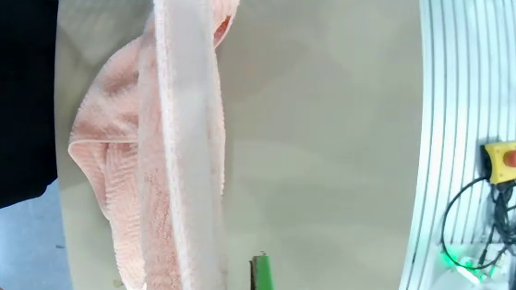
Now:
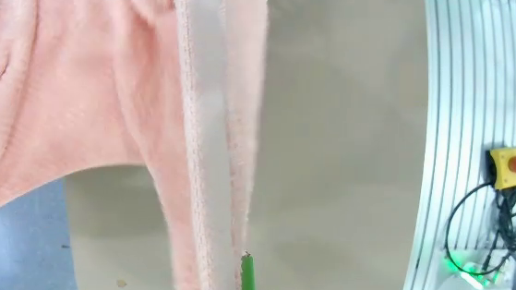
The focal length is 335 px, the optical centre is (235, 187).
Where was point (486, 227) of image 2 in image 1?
[482, 221]
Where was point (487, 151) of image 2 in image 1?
[482, 145]
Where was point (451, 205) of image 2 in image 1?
[447, 200]
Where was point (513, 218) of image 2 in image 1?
[509, 212]
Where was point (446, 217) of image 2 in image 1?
[442, 212]
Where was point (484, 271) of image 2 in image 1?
[480, 266]
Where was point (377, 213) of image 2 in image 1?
[372, 209]
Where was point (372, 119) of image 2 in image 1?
[367, 115]
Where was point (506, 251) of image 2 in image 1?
[502, 245]
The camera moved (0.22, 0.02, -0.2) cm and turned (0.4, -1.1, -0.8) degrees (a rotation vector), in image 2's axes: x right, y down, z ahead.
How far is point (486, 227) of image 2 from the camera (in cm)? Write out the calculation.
Match in image 1: (482, 221)
Lens distortion: too large to triangulate
Depth by eye ≈ 60.0 cm
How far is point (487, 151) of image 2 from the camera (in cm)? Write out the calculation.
Match in image 1: (482, 145)
Lens distortion: too large to triangulate
Depth by eye ≈ 56.9 cm
